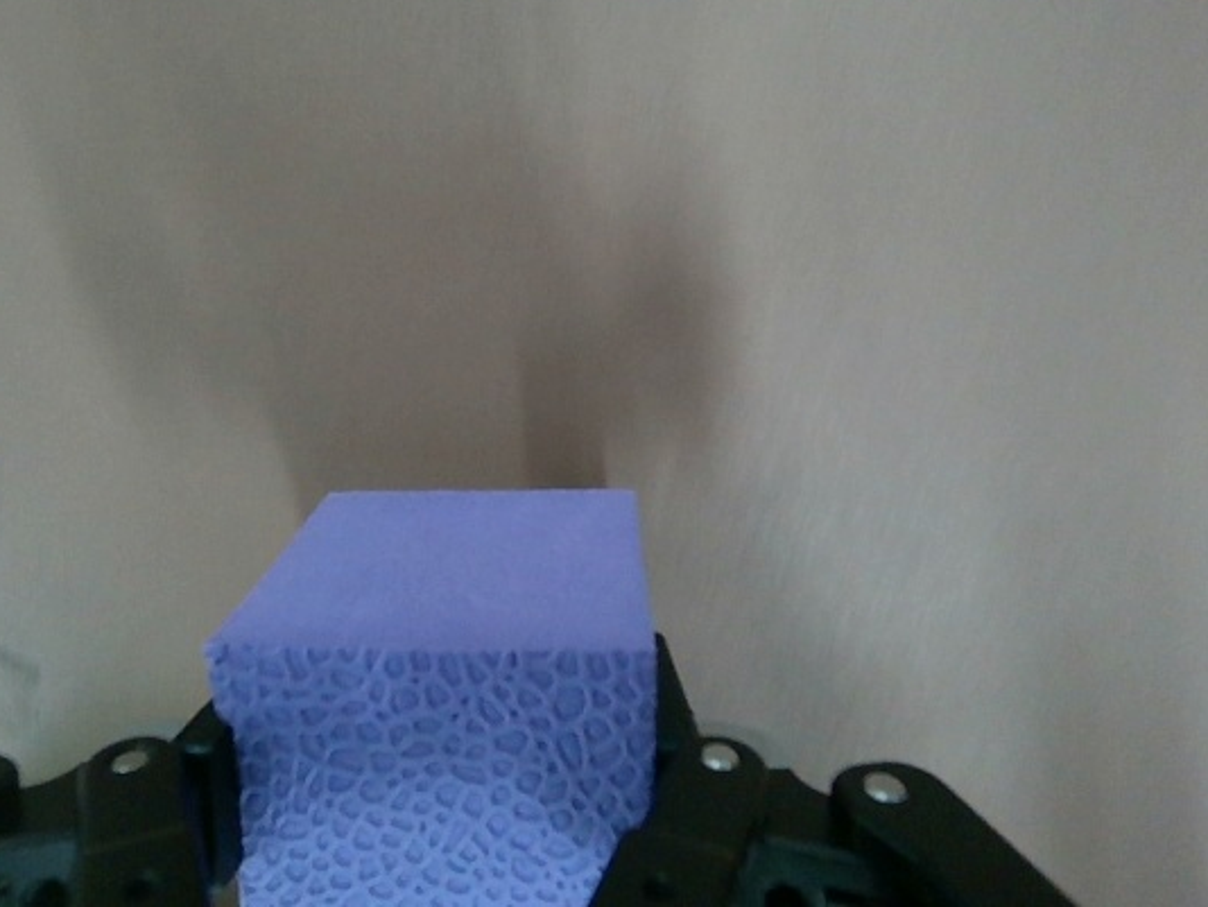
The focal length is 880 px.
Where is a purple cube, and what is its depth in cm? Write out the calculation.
Position in the image: (433, 681)
Edges: (216, 699), (655, 696)
Size in the image = √((655 − 216)² + (699 − 696)²) = 439 px
True size ≈ 5.9 cm
Depth = focal length × true size / size in the image = 880 × 5.9 / 439 = 11.8 cm
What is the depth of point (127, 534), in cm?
21.9
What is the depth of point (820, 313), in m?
0.18
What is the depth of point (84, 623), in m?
0.23
